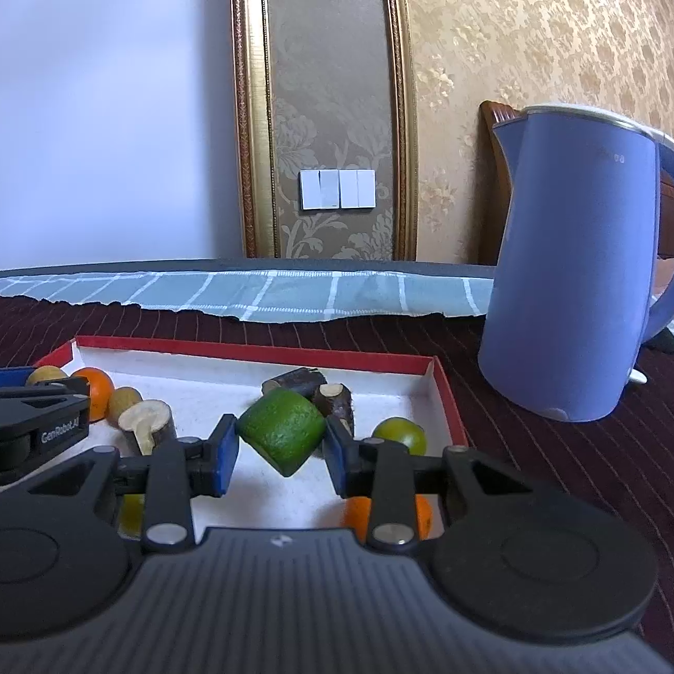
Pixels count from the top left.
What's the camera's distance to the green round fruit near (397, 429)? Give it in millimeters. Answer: Roughly 205 mm.
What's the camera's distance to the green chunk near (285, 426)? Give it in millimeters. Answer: Roughly 127 mm.
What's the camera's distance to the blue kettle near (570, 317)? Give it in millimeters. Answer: Roughly 215 mm.
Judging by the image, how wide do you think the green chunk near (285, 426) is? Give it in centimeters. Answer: Roughly 2.6 cm.
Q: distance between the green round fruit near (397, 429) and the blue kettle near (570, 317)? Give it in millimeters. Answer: Roughly 152 mm.
